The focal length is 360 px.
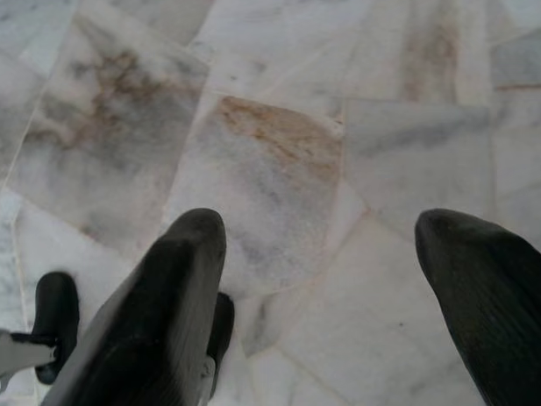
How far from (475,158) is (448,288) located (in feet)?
2.491

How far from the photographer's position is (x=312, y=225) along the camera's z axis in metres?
0.685

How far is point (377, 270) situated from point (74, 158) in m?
0.631

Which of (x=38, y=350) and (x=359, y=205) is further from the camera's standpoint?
(x=359, y=205)

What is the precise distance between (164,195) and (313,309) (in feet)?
1.173

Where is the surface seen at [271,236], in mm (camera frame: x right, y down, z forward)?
(1, 65, 680)

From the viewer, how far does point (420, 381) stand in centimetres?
64.9

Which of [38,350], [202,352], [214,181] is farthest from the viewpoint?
[214,181]

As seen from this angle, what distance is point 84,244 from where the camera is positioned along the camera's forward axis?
0.671 meters

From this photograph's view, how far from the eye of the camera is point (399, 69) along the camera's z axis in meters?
0.751

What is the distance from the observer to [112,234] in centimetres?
67.4

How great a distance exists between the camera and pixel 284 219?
68.6cm

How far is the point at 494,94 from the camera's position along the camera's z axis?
75.9 centimetres

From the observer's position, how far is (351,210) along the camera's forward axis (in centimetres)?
69.3

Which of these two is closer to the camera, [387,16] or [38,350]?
[38,350]

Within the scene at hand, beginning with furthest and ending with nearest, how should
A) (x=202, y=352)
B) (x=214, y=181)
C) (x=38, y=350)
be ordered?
(x=214, y=181), (x=38, y=350), (x=202, y=352)

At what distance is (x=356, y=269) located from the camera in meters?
0.674

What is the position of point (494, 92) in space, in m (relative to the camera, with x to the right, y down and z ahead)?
(0.483, -0.239, 0.760)

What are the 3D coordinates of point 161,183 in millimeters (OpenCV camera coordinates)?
(-212, -37, 692)

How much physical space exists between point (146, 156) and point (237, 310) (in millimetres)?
347

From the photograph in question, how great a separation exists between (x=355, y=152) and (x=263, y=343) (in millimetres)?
409

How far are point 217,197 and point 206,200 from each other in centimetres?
2.3
